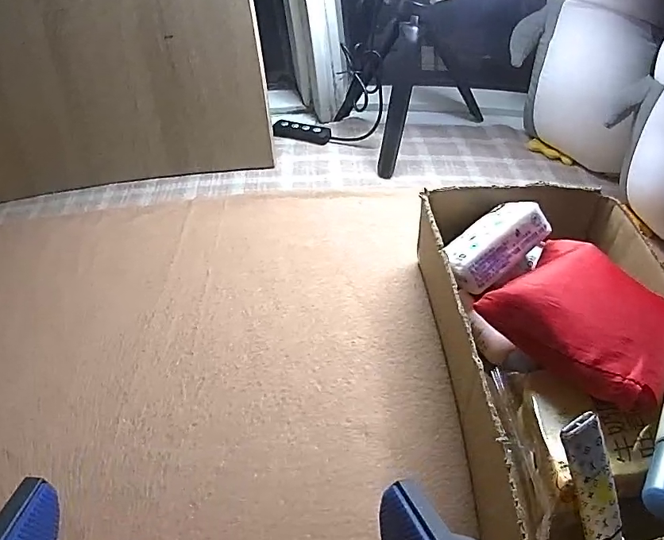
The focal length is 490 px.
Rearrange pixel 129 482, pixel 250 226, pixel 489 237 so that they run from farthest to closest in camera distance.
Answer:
pixel 250 226 → pixel 489 237 → pixel 129 482

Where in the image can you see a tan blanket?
(175, 360)

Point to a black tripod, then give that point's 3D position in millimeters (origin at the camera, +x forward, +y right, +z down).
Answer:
(396, 66), at (459, 72, -202)

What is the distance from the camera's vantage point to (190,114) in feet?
1.551

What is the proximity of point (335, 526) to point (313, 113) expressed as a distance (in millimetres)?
484

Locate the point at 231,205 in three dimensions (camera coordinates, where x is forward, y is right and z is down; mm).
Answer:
(457, -93, -62)

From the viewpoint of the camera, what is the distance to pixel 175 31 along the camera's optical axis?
426 millimetres

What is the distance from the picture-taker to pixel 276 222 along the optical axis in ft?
1.419

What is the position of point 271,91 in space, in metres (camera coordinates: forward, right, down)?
(0.607, -0.068, -0.232)

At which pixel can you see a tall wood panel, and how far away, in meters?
(48, 18), 0.402 meters

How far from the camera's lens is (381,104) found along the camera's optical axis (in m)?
0.588

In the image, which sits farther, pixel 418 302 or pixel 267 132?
pixel 267 132

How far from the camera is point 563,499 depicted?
0.207m

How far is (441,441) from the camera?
10.98 inches

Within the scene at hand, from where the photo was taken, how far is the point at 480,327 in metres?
0.314

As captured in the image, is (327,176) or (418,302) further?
(327,176)

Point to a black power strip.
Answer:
(301, 129)

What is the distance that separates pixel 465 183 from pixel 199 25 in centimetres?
29.6

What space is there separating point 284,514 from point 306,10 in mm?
483

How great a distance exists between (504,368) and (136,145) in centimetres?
41.7

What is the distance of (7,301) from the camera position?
1.244 feet
